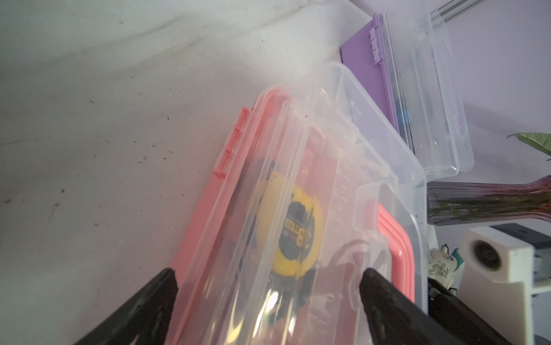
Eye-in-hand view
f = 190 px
The distance between the camera and pixel x=178, y=268 comes out to 152 mm.
The distance from the camera to pixel x=471, y=216 is 435 mm.
Comparing pixel x=191, y=183 with pixel x=399, y=64, the object at greater depth is pixel x=399, y=64.
